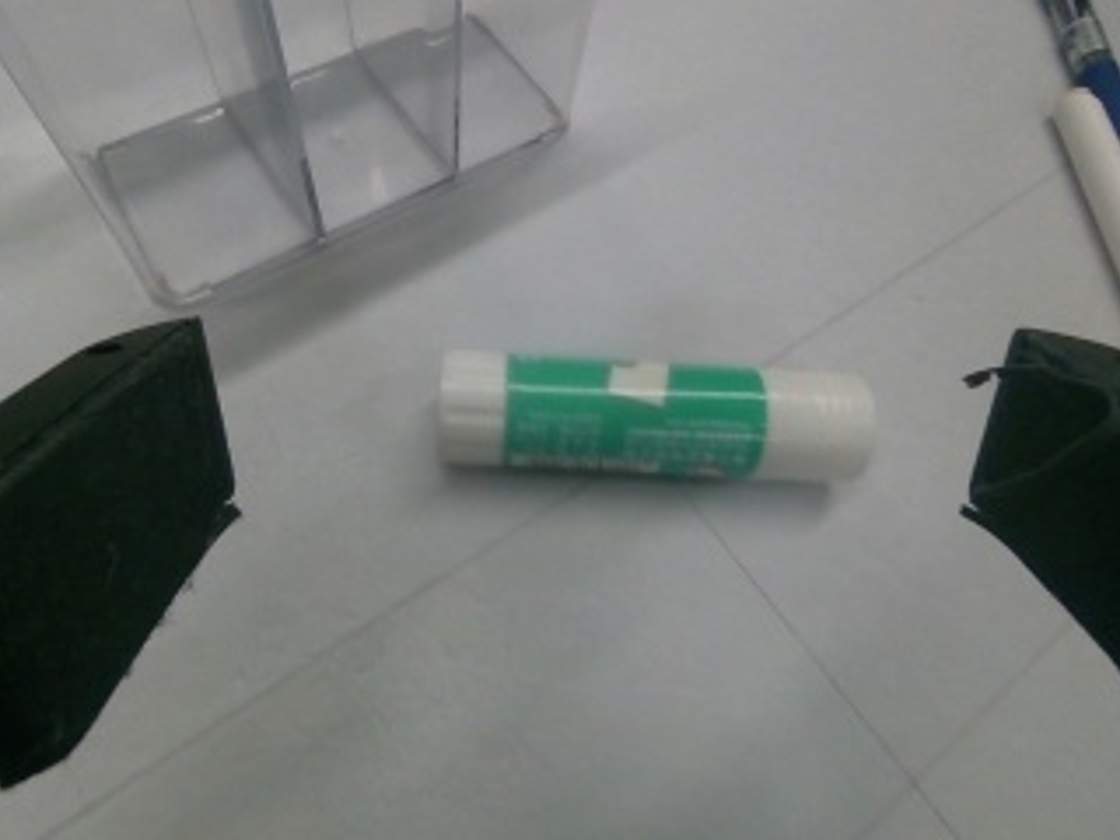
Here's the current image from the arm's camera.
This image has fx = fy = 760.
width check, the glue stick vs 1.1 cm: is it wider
Yes
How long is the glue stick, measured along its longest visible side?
About 9.3 cm
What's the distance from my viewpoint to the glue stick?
About 15.8 cm
